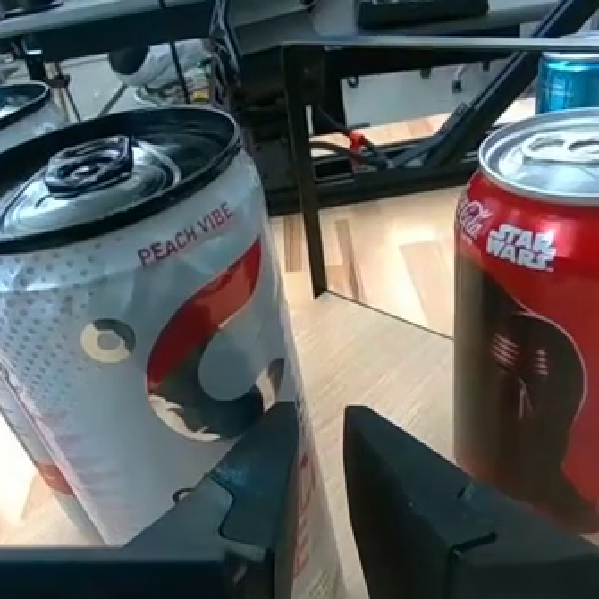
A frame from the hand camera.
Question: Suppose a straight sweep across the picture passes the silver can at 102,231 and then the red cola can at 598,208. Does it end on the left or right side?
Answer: right

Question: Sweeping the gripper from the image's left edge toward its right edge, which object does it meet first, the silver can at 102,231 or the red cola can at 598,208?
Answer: the silver can

